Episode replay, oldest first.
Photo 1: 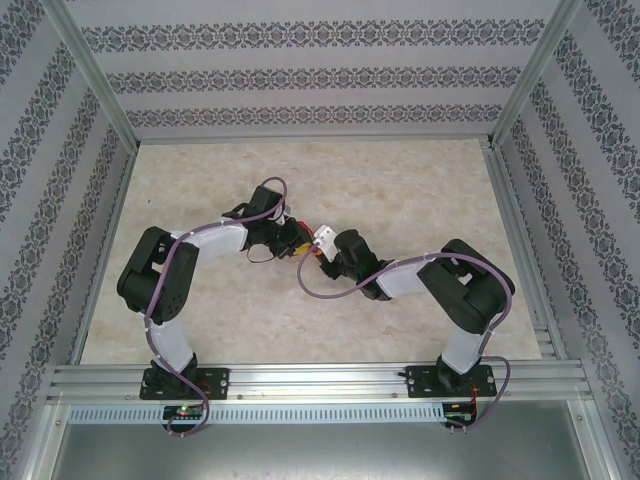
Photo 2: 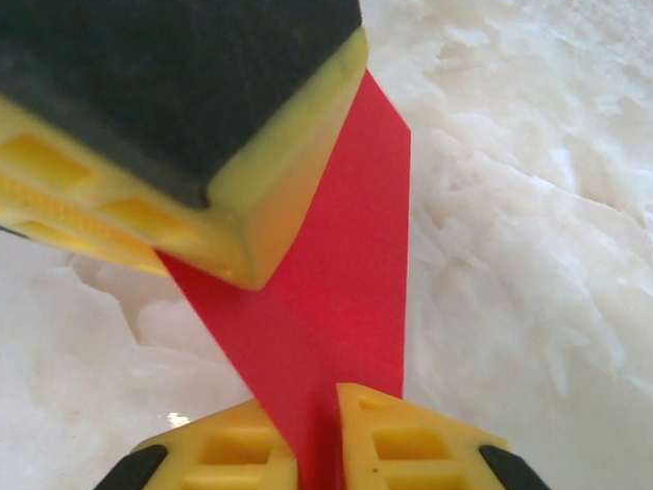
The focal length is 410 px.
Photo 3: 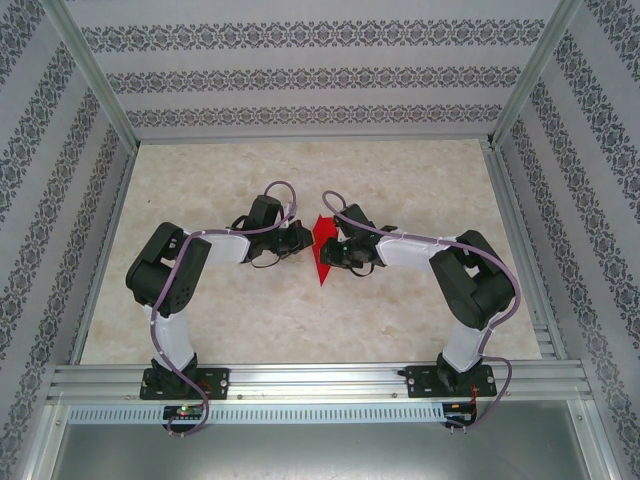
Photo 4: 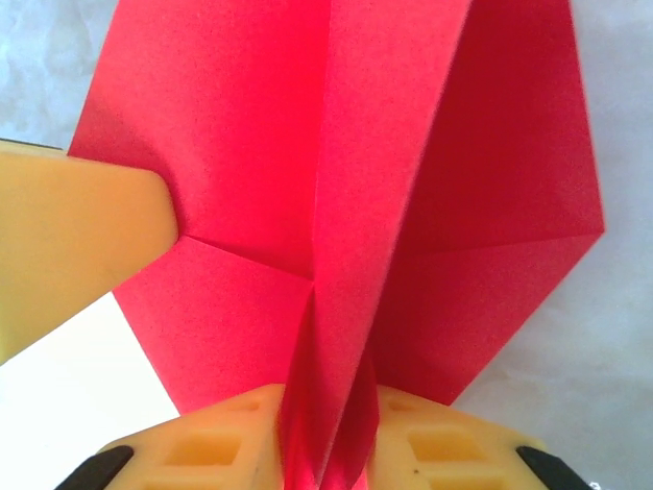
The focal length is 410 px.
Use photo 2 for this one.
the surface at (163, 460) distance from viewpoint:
60 millimeters.
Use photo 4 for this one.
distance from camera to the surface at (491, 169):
86 millimeters.
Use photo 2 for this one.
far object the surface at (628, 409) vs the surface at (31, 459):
The surface at (628, 409).
